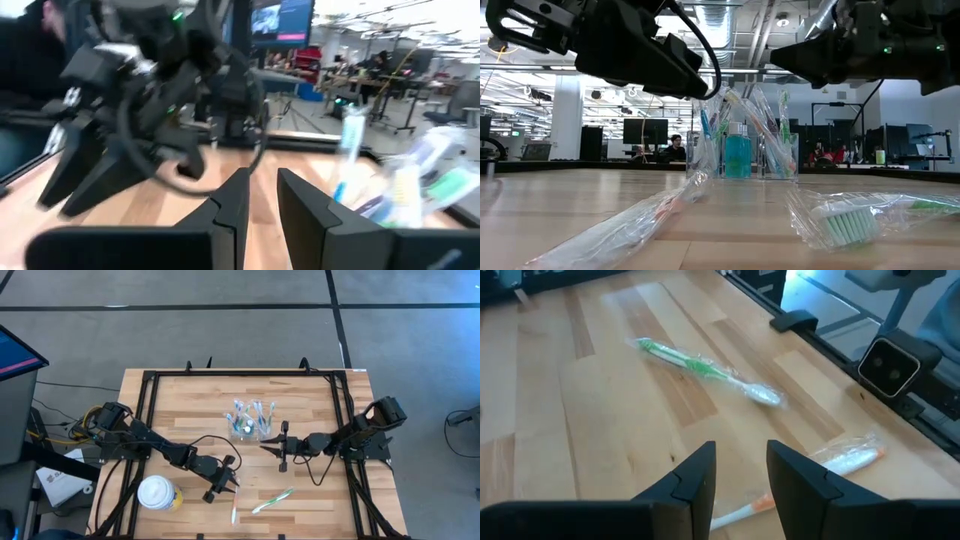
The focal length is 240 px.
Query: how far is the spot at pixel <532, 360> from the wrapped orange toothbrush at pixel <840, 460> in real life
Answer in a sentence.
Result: That's roughly 34.9cm.
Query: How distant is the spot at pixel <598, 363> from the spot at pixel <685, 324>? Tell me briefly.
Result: Just about 11.9cm.
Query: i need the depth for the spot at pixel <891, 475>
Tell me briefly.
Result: About 18.6cm from the camera.
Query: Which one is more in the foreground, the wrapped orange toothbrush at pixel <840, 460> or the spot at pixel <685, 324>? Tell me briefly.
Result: The wrapped orange toothbrush at pixel <840, 460>, it seems.
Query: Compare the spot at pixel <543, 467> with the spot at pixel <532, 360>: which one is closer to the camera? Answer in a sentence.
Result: The nearer one is the spot at pixel <543, 467>.
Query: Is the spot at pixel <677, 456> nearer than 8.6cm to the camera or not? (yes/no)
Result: no
